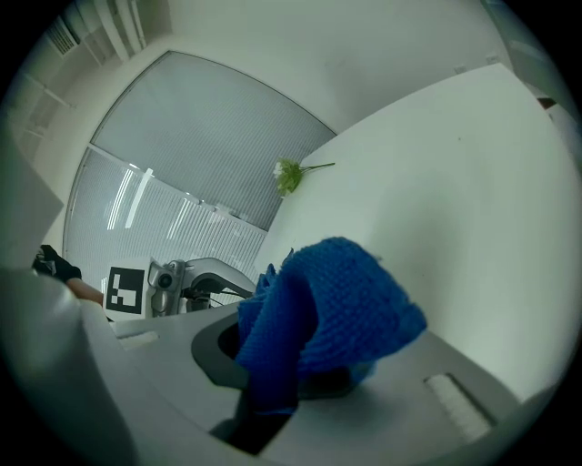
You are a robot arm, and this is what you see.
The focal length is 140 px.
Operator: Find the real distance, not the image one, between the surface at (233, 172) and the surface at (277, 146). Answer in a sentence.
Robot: The segment joining the surface at (233, 172) and the surface at (277, 146) has a length of 383 millimetres.
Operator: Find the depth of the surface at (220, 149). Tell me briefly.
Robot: The surface at (220, 149) is at a depth of 796 millimetres.
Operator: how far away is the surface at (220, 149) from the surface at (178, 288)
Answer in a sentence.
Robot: The actual distance between the surface at (178, 288) and the surface at (220, 149) is close to 959 millimetres.
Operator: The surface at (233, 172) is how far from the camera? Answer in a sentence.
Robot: By my estimate, the surface at (233, 172) is 849 millimetres from the camera.
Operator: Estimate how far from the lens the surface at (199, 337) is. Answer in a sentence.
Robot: The surface at (199, 337) appears at a camera distance of 46 millimetres.
